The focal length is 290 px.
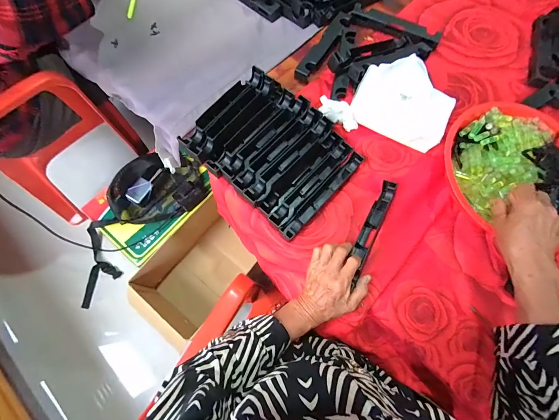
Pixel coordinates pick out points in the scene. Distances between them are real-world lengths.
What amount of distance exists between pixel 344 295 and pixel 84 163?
1.013 meters

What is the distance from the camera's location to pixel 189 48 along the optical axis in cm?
60.0

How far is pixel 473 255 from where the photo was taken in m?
0.480

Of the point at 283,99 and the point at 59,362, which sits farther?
the point at 59,362

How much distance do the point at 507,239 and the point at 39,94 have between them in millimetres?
932

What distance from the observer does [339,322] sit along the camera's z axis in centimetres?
46.0

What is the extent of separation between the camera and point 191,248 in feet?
3.165

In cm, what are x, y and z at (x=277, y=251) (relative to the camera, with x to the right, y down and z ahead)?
(-0.4, 7.1, 49.4)

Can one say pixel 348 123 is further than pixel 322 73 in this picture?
No

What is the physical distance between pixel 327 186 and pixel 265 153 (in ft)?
0.397

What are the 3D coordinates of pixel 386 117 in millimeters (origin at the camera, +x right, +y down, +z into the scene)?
(191, -166, 516)

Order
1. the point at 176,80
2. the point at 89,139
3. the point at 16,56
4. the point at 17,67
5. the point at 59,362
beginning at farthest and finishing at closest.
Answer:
the point at 89,139, the point at 59,362, the point at 17,67, the point at 176,80, the point at 16,56

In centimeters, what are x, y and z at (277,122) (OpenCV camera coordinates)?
(-0.3, -15.1, 49.6)

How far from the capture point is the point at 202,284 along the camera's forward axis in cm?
95.3

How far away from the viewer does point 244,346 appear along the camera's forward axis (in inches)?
15.06

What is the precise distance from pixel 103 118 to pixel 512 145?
2.995 ft

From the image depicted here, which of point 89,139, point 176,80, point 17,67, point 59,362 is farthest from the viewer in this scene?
point 89,139

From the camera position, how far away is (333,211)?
1.611 feet

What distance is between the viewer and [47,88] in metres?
0.629

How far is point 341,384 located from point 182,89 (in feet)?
1.771

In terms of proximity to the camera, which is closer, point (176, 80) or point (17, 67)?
point (176, 80)

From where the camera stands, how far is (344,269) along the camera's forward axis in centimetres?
41.9

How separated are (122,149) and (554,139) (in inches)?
47.75
